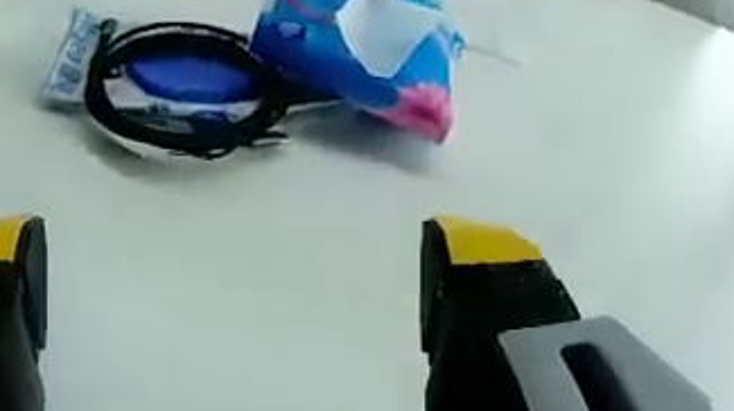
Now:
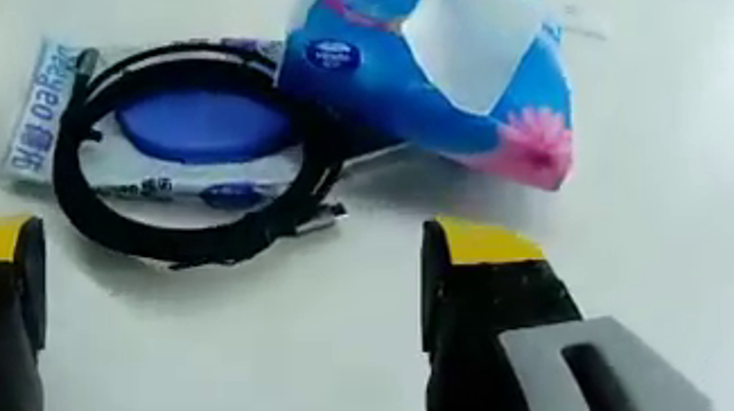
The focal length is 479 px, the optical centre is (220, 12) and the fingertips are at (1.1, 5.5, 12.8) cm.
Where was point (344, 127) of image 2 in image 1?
[292, 84]
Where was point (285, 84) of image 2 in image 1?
[254, 48]
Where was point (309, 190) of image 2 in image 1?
[264, 122]
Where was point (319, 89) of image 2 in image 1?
[277, 54]
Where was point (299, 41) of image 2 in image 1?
[266, 20]
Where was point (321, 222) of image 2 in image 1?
[270, 141]
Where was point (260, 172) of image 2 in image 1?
[231, 106]
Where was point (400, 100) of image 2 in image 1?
[331, 65]
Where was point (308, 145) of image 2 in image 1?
[265, 94]
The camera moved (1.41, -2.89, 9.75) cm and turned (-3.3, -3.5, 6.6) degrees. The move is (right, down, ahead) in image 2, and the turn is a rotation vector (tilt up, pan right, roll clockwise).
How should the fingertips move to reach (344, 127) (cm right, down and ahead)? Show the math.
Match in image 1: (292, 84)
Lens distortion: small
Without the rotation = (292, 84) rotated by (3.3, 3.5, -6.6) degrees = (328, 46)
Shift in y = 46 - 127 = -81 px
Pixels from centre = 46 - 12 = 34 px
Depth = (focal length * move down - pixels from centre * move ahead) / shift = (479 * (-2.89) - 34 * 9.75) / (-81) = (-1384.31 - 331.5) / (-81) = -1715.81 / (-81) = 21.2 cm
Right of the camera ≈ 5.7 cm
Down from the camera ≈ 5.3 cm
Offset = (right, down, depth) - fingertips = (5.7, 5.3, 21.2) - (1.1, 5.5, 12.8) = (4.6, -0.2, 8.4) cm
Would closing now pinch that exact spot? no
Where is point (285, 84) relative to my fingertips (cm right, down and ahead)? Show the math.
Match in image 1: (254, 48)
Lens distortion: small
Without the rotation = (254, 48) rotated by (3.3, 3.5, -6.6) degrees = (286, 15)
Shift in y = 15 - 84 = -69 px
Pixels from centre = 15 - 12 = 3 px
Depth = (focal length * move down - pixels from centre * move ahead) / shift = (479 * (-2.89) - 3 * 9.75) / (-69) = (-1384.31 - 29.25) / (-69) = -1413.56 / (-69) = 20.5 cm
Right of the camera = (x - centre x) * depth / focal length = (285 - 220) * 20.5 / 479 = 2.8 cm
Down from the camera = (y - centre y) * depth / focal length = (84 - 12) * 20.5 / 479 = 3.1 cm
Offset = (right, down, depth) - fingertips = (2.8, 3.1, 20.5) - (1.1, 5.5, 12.8) = (1.7, -2.4, 7.7) cm
Would closing now pinch that exact spot? no
